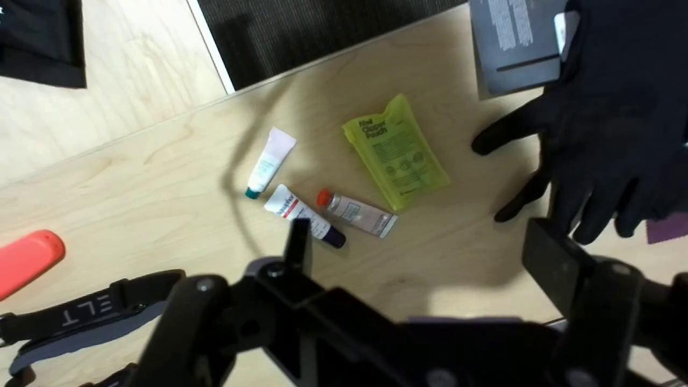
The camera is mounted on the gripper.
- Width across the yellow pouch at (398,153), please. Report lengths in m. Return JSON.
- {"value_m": 0.058}
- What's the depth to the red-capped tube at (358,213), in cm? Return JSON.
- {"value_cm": 37.7}
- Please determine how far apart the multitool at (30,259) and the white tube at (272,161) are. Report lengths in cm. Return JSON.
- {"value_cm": 26.0}
